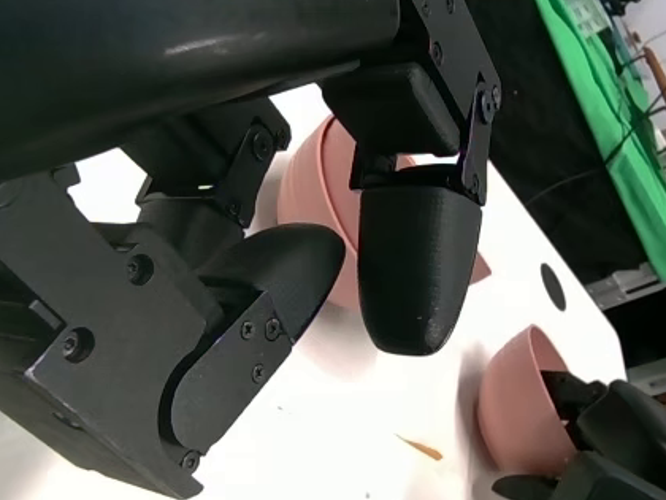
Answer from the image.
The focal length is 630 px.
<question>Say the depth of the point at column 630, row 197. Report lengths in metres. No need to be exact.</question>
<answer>About 1.05 m.</answer>
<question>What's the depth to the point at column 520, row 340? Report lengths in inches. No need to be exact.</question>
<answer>About 17 in.</answer>
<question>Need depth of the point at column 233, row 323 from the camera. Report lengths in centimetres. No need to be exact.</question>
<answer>About 11 cm.</answer>
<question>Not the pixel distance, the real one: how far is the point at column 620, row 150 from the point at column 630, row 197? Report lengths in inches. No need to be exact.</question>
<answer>About 4 in.</answer>
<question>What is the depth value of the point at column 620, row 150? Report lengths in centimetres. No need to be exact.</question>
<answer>About 100 cm.</answer>
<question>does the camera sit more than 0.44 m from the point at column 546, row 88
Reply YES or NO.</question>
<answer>YES.</answer>
